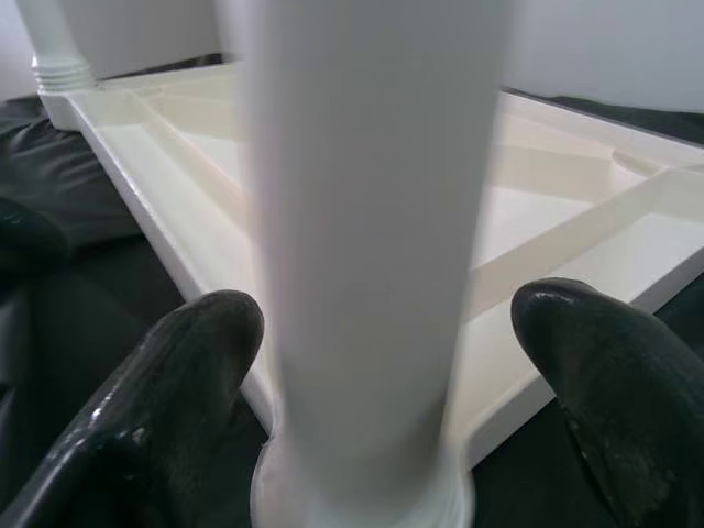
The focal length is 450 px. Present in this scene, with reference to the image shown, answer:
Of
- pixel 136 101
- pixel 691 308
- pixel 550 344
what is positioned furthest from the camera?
pixel 136 101

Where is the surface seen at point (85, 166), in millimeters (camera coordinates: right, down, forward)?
(-212, -70, 353)

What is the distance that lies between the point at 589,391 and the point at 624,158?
0.246m

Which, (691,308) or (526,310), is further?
(691,308)

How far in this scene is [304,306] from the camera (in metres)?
0.082

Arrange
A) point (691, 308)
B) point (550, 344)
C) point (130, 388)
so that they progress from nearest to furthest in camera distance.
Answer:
point (130, 388) → point (550, 344) → point (691, 308)

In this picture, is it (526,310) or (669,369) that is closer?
(669,369)

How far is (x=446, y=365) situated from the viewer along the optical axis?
94 mm

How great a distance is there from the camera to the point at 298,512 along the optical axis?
9.9cm

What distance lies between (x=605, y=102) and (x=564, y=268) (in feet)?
1.163

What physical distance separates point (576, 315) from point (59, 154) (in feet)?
1.397

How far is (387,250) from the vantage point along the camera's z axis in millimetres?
73

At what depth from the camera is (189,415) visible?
0.067 m

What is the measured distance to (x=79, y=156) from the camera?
1.211 feet

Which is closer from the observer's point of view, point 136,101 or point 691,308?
point 691,308

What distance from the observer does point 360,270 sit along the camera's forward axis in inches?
2.90

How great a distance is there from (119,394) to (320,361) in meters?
0.035

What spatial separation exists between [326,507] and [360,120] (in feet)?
0.268

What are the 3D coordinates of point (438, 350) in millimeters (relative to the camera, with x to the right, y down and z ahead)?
(18, 19, 90)

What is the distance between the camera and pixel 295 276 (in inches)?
3.22

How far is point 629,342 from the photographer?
0.221 ft

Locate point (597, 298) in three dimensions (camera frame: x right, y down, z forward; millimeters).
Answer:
(46, 8, 82)

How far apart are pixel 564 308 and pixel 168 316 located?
0.073 metres
